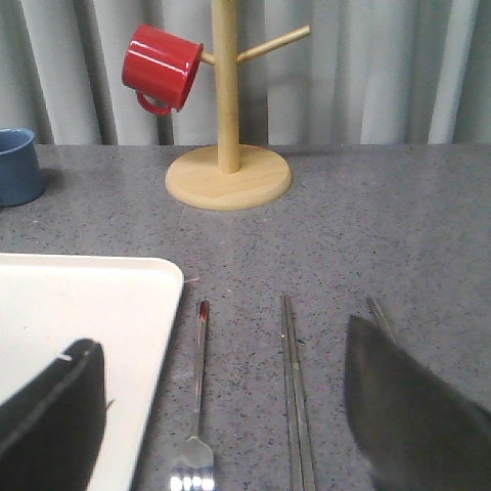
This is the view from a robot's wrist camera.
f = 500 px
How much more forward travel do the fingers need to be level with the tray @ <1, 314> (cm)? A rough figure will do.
27 centimetres.
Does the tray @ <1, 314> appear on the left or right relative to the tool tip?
Left.
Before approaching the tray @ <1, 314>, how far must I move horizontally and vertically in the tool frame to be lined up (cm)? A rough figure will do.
18 centimetres left, then 14 centimetres down.
